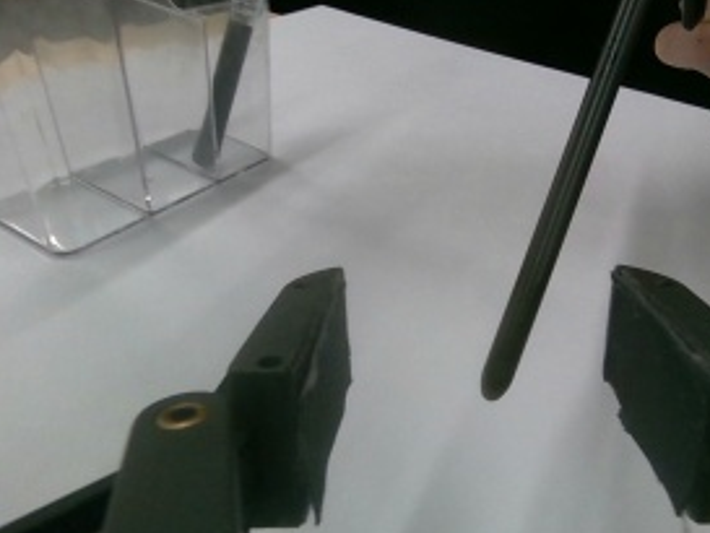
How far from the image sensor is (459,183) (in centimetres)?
31.8

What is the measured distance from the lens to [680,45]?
0.213m

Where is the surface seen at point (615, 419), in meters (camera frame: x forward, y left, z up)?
(0.188, -0.092, -0.054)

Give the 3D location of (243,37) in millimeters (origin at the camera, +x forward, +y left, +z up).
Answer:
(268, 50, 105)

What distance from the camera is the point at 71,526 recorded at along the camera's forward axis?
0.065m

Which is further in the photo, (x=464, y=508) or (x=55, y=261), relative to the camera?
(x=55, y=261)

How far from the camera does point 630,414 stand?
0.089 m

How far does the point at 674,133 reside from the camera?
40.1 cm

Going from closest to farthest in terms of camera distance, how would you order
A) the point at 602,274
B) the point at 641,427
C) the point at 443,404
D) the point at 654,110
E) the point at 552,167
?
the point at 641,427, the point at 443,404, the point at 602,274, the point at 552,167, the point at 654,110

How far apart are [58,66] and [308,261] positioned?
0.114 meters

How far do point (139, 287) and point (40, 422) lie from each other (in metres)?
0.065

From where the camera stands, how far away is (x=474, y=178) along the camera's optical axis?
0.323 meters

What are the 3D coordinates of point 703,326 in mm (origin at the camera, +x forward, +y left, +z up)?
(75, -50, -9)

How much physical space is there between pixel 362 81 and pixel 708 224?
0.856 feet

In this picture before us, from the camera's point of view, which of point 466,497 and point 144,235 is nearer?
point 466,497

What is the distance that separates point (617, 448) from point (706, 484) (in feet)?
0.397

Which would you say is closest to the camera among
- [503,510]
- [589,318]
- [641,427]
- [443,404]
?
[641,427]

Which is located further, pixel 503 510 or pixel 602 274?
pixel 602 274

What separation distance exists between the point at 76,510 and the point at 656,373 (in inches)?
3.08

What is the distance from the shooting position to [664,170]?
350 mm

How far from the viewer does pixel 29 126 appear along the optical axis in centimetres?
21.3

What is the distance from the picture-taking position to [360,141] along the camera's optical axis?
1.149 feet

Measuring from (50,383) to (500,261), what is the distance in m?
0.183
